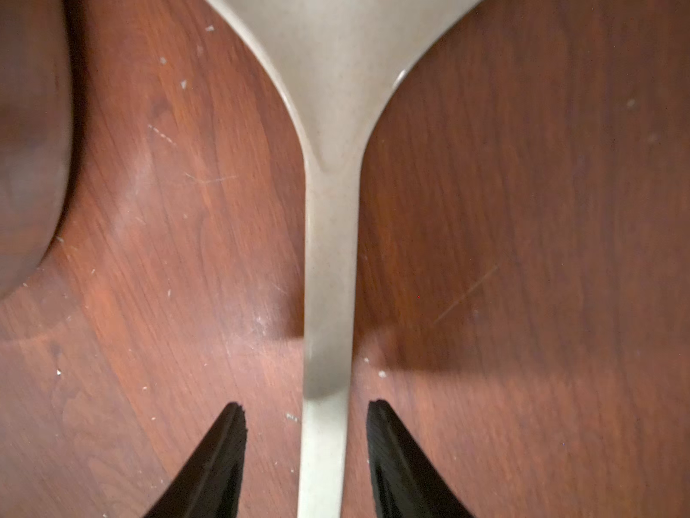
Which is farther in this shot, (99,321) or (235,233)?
(99,321)

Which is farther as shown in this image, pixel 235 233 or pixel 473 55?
pixel 235 233

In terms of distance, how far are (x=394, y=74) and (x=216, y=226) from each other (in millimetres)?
70

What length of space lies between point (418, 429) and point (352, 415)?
0.03 meters

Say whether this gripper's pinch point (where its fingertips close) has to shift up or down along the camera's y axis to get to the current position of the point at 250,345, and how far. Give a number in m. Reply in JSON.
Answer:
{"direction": "up", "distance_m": 0.018}

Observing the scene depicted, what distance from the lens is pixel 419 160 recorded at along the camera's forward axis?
8.4cm

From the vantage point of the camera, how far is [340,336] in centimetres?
9.8

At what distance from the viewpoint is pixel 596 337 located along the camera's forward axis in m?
0.10

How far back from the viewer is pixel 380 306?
100 millimetres

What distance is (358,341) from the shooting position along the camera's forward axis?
10.5 centimetres

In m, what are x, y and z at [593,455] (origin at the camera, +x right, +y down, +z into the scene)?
(0.082, 0.061, 0.110)

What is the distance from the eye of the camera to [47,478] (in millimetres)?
164

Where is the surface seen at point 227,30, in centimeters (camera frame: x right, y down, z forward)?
(-3.3, -6.0, 7.7)

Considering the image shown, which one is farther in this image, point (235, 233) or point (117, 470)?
point (117, 470)

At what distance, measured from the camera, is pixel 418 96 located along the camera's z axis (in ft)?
0.26

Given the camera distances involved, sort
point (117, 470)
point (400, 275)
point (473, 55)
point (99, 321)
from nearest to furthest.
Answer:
point (473, 55) → point (400, 275) → point (99, 321) → point (117, 470)

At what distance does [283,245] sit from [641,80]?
0.317 feet

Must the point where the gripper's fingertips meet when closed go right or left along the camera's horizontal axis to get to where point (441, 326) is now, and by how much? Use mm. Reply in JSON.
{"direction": "right", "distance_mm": 42}

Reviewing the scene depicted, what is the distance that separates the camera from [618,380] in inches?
3.93

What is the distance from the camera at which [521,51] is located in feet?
0.24

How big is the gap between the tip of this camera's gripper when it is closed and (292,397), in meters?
0.02

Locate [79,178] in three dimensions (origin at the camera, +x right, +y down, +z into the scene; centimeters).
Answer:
(-9.9, -2.8, 9.6)

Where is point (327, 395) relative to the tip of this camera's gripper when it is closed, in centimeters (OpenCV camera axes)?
(0.5, -0.4, 0.9)

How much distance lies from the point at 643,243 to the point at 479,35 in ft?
0.22

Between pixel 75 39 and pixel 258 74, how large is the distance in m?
0.06

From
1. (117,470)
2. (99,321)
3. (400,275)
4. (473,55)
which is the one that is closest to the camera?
(473,55)

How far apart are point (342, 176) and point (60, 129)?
0.290ft
